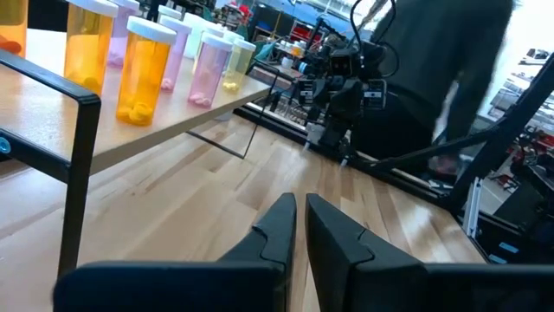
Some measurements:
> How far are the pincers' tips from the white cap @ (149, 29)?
0.128 m
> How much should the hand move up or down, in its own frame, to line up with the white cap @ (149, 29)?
up: 0.069 m
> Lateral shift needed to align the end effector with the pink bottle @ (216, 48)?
left: 0.064 m
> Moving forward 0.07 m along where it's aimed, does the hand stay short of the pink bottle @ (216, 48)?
yes
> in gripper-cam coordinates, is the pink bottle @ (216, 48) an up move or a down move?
up
